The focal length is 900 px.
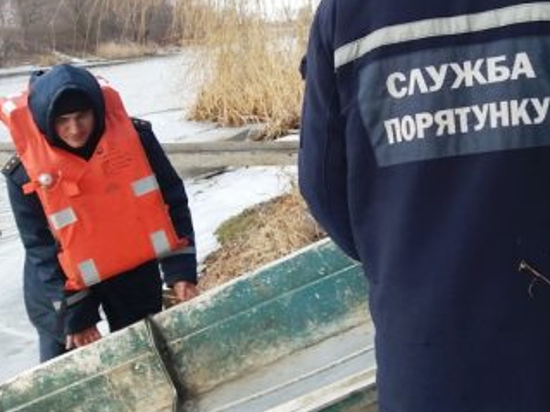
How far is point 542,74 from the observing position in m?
1.46

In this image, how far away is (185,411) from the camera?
4750 millimetres

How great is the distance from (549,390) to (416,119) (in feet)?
1.72

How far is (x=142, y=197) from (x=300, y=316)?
1.10m

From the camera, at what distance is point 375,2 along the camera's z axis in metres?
1.58

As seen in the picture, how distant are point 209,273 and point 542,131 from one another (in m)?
6.87

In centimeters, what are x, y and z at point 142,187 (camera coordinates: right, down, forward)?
(-62, -10, 445)

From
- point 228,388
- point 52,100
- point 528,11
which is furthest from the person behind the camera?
point 228,388

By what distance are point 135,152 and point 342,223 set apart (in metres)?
2.69

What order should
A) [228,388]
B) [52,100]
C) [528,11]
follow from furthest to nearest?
[228,388], [52,100], [528,11]

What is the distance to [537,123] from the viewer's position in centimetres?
148

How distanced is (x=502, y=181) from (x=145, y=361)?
3.47m

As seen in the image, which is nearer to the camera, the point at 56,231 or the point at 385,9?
the point at 385,9

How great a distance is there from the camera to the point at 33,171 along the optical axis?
171 inches

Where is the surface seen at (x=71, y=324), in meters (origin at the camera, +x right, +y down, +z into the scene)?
(-0.99, 0.58, 4.71)

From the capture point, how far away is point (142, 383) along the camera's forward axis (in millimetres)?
4747

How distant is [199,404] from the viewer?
478 centimetres

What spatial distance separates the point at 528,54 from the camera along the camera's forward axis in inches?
57.8

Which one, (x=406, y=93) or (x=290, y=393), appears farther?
(x=290, y=393)

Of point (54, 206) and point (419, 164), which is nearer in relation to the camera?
point (419, 164)

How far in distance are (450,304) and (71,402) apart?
11.5 feet

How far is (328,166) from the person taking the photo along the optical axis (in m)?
1.79

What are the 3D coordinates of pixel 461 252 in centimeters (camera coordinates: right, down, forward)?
(32, 8, 155)
